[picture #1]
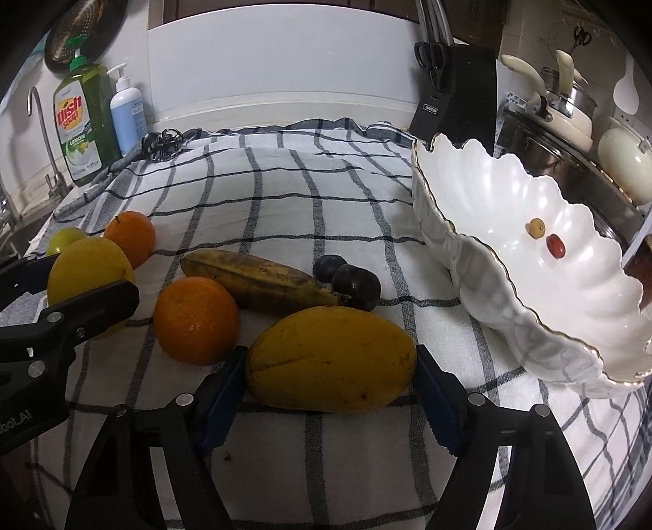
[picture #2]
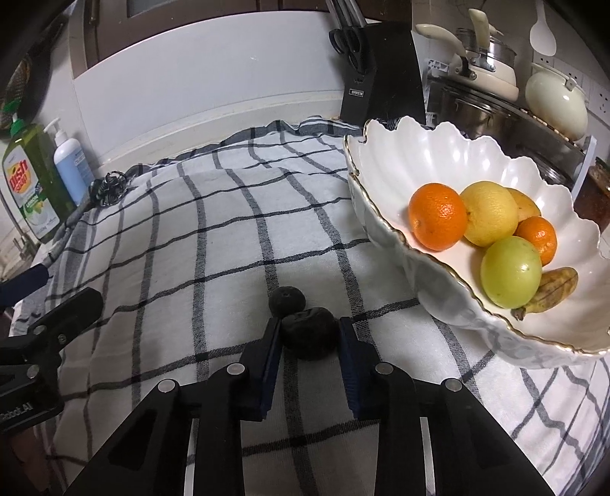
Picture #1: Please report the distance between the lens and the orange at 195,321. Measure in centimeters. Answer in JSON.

{"result_cm": 9.8}

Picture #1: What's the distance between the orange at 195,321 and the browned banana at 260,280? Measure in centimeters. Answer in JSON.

{"result_cm": 4.0}

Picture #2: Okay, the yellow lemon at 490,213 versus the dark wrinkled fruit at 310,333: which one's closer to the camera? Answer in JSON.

{"result": "dark wrinkled fruit"}

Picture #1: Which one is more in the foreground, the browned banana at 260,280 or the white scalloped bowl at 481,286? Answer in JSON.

{"result": "white scalloped bowl"}

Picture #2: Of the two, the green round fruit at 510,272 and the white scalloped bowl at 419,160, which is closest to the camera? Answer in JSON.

{"result": "green round fruit"}

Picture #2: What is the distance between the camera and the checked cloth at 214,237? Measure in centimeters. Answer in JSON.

{"result_cm": 19.2}

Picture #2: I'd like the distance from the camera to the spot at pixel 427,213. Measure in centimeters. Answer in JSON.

{"result_cm": 14.0}

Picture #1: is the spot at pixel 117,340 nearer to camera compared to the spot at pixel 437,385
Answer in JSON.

{"result": false}

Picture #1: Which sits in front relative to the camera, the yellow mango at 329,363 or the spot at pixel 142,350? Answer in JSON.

{"result": "yellow mango at 329,363"}

